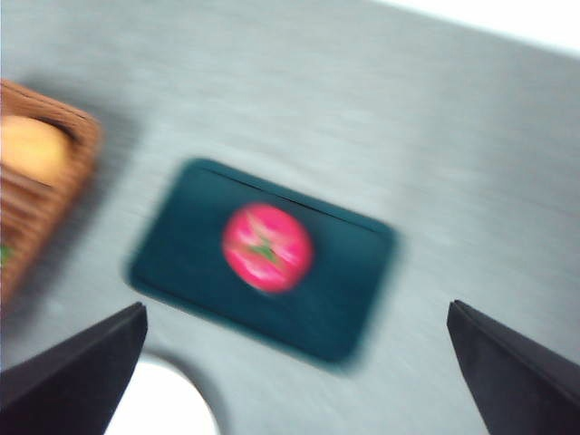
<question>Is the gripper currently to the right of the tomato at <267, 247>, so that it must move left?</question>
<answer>Yes.</answer>
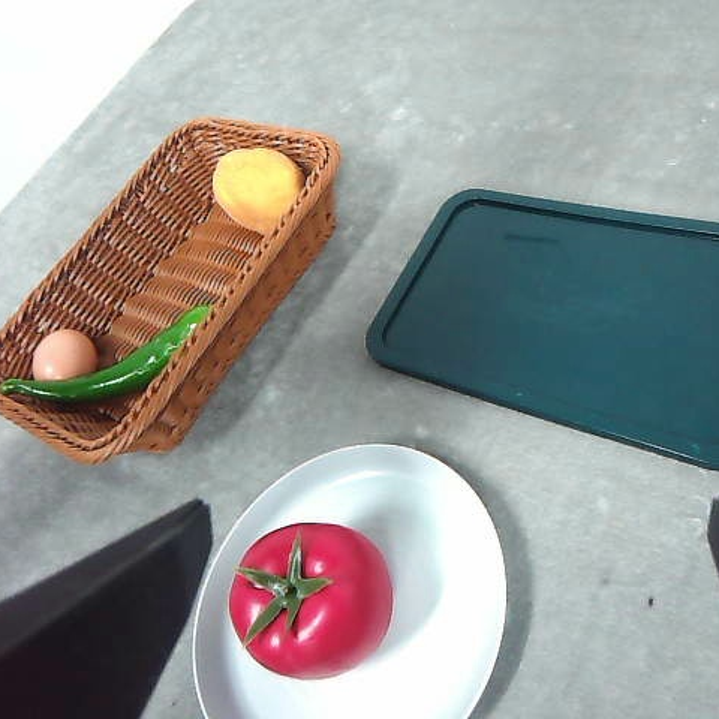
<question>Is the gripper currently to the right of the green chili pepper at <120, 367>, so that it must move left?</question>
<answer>Yes.</answer>
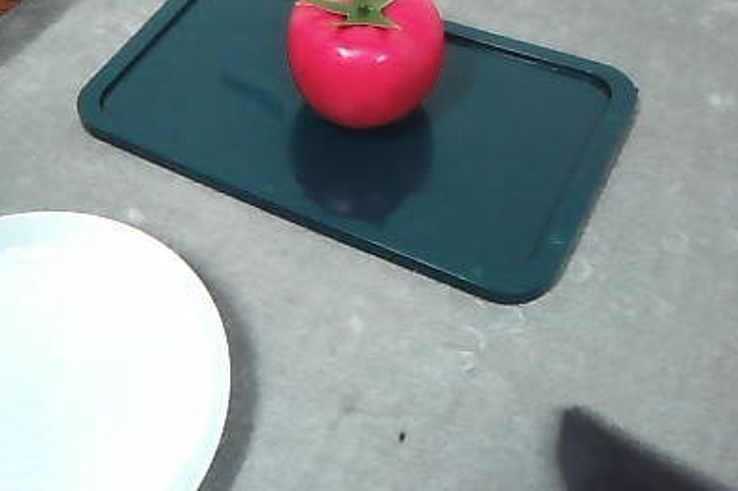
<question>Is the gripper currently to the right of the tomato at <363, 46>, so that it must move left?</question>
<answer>No.</answer>
